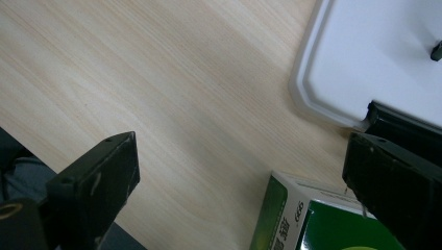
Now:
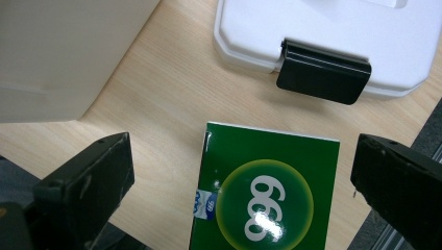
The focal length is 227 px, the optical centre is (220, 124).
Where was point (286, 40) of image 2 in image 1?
[373, 102]
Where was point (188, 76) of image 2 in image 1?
[258, 118]
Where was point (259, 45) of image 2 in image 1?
[345, 104]
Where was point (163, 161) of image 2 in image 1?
[219, 202]
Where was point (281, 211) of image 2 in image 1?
out of view
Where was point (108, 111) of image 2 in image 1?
[171, 143]
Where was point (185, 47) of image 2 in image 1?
[259, 87]
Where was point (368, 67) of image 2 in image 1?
out of view
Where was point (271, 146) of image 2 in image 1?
[374, 234]
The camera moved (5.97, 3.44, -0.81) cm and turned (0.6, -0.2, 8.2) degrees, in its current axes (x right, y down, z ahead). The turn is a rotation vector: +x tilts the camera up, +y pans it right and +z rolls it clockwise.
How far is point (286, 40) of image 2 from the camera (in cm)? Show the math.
Same point in image 1: (373, 102)
Lens distortion: small
With the camera's turn undone = (373, 102) rotated by (-0.6, 0.2, -8.2) degrees = (369, 83)
Parallax in x = 369 - 286 = 83 px
Pixels from centre = 369 - 220 = 149 px
Depth = (focal length * move right - pixels from centre * move ahead) / parallax = (227 * 5.97 - 149 * (-0.81)) / 83 = (1355.19 - (-120.69)) / 83 = 1475.88 / 83 = 17.8 cm
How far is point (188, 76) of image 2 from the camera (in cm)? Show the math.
Same point in image 1: (258, 118)
Lens distortion: small
With the camera's turn undone = (258, 118) rotated by (-0.6, 0.2, -8.2) degrees = (258, 115)
Parallax in x = 258 - 188 = 70 px
Pixels from centre = 258 - 220 = 38 px
Depth = (focal length * move right - pixels from centre * move ahead) / parallax = (227 * 5.97 - 38 * (-0.81)) / 70 = (1355.19 - (-30.78)) / 70 = 1385.97 / 70 = 19.8 cm
